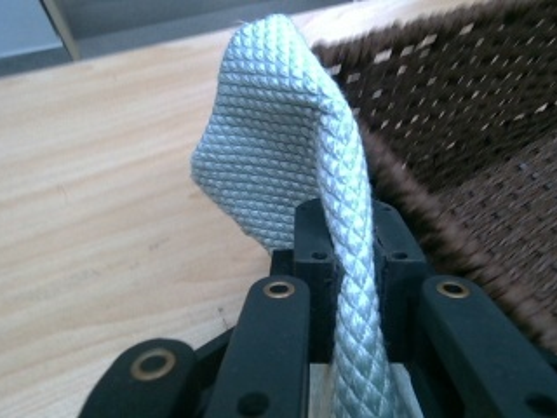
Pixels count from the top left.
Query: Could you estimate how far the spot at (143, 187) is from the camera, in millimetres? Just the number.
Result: 254
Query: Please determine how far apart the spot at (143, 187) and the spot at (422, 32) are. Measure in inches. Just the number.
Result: 7.5
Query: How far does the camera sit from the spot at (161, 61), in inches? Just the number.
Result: 13.2
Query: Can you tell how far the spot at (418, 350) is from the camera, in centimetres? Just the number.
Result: 7.5
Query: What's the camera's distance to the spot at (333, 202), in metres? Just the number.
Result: 0.087
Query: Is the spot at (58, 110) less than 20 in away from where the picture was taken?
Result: Yes.
